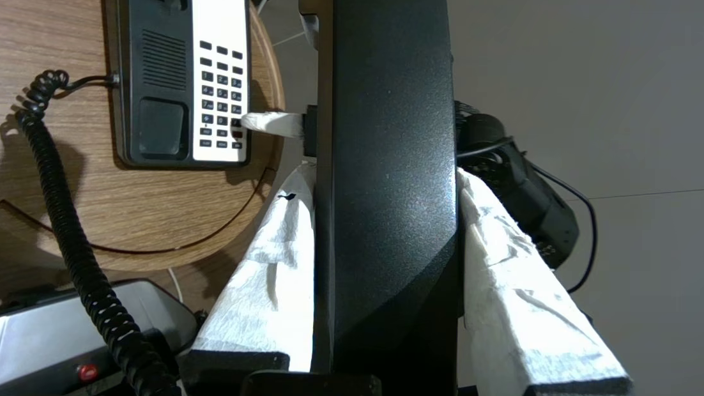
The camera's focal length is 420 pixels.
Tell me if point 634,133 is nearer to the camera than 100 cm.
Yes.
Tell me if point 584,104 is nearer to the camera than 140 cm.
Yes.
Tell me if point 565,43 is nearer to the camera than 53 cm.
No.
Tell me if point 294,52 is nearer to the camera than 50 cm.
No.
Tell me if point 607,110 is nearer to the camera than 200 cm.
Yes.
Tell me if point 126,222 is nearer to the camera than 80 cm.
Yes.
